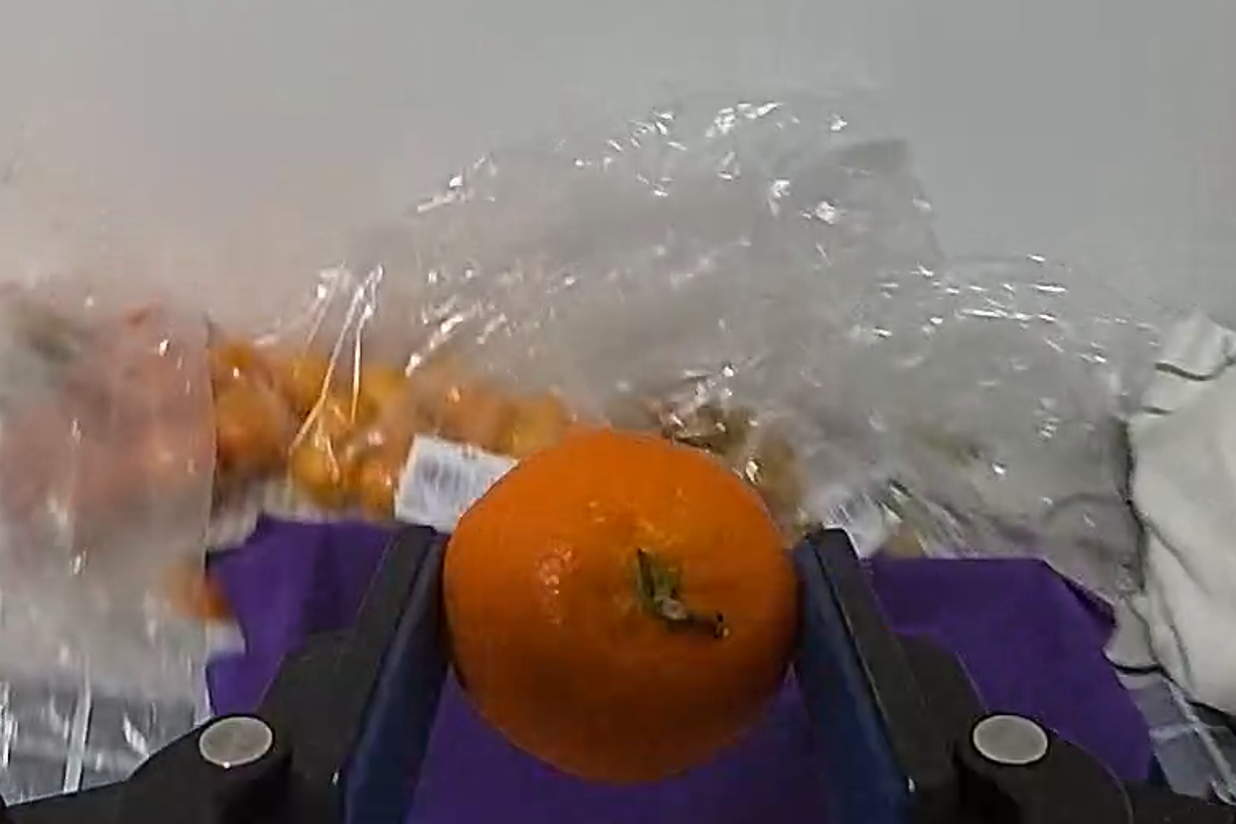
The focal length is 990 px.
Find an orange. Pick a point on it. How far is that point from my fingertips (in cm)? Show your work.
Where the fingertips would meet: pixel (618, 558), depth ~ 13.1 cm
Orange: pixel (622, 602), depth ~ 9.7 cm
Forward = object depth - fingertip depth = 9.7 - 13.1 = -3.4 cm
Right of the fingertips ~ 0.0 cm
Down from the fingertips ~ -0.4 cm
Total distance = sqrt(forward**2 + right**2 + down**2) = sqrt((-3.4)**2 + 0.0**2 + (-0.4)**2) = 3.4 cm
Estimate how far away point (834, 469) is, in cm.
44.0
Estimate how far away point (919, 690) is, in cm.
8.0
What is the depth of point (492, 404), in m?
0.437
